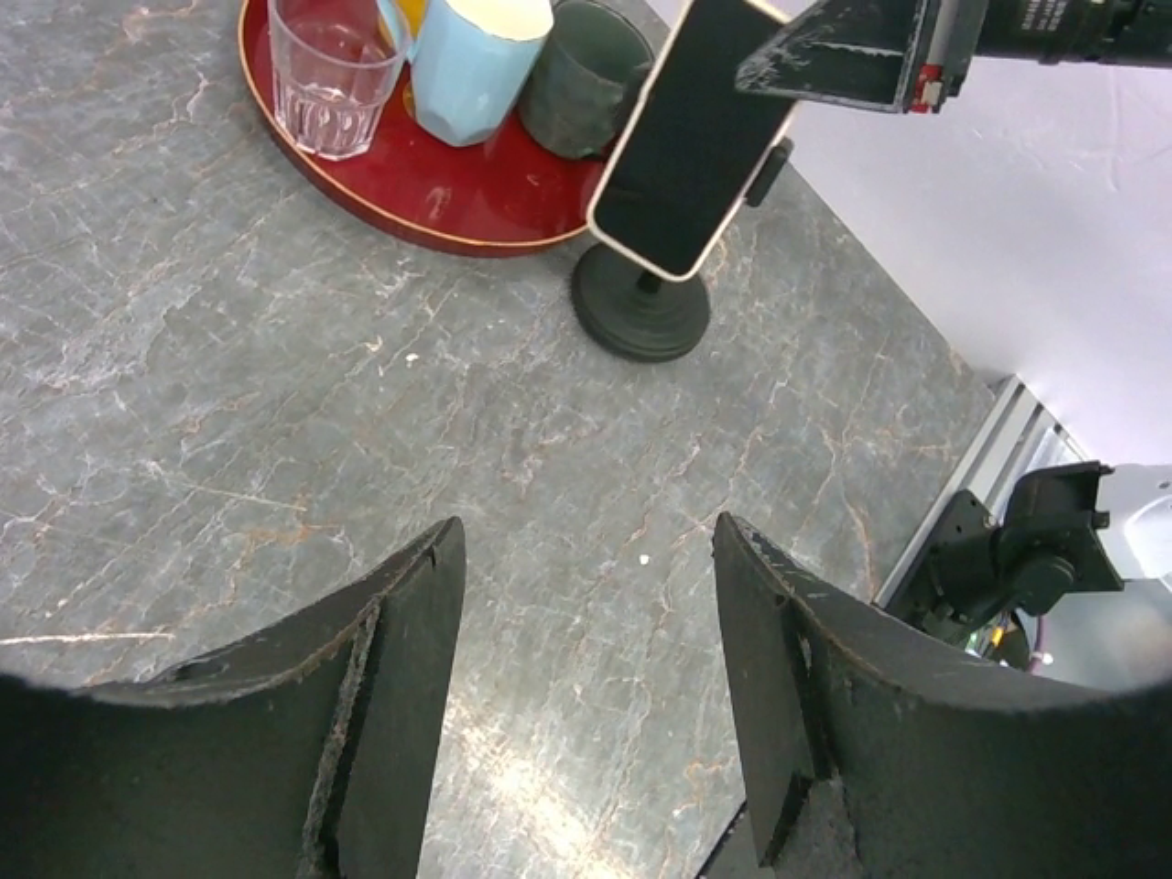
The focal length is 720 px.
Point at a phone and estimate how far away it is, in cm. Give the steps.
Position in the image: (698, 138)
Opposite edges: (639, 100), (760, 165)
Size in the image = sqrt((760 - 639)^2 + (165 - 100)^2) = 137 px
Actual size ≈ 7.4 cm
Distance from the camera = focal length * actual size / size in the image = 720 * 7.4 / 137 = 38.9 cm
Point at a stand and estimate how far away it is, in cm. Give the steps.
Position in the image: (649, 319)
Opposite edges: (572, 288), (704, 331)
Size in the image = sqrt((704 - 572)^2 + (331 - 288)^2) = 139 px
Actual size ≈ 11.2 cm
Distance from the camera = focal length * actual size / size in the image = 720 * 11.2 / 139 = 58.0 cm
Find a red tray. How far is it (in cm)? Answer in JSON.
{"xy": [502, 196], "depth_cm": 55.6}
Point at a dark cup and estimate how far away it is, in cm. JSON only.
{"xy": [579, 96], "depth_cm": 54.5}
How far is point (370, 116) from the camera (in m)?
0.48
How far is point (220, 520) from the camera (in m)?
0.38
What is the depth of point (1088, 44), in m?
0.30
